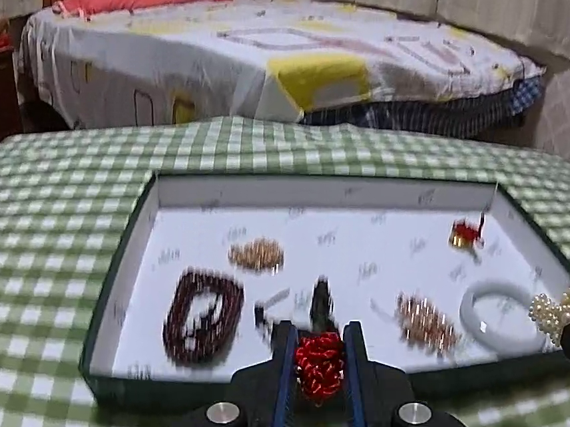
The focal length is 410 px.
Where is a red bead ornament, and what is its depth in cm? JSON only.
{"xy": [319, 355], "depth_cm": 11.6}
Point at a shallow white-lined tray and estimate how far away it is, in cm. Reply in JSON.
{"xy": [374, 235], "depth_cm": 33.9}
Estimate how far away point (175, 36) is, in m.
0.716
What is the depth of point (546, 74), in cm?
145.7
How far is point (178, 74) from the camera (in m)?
0.688
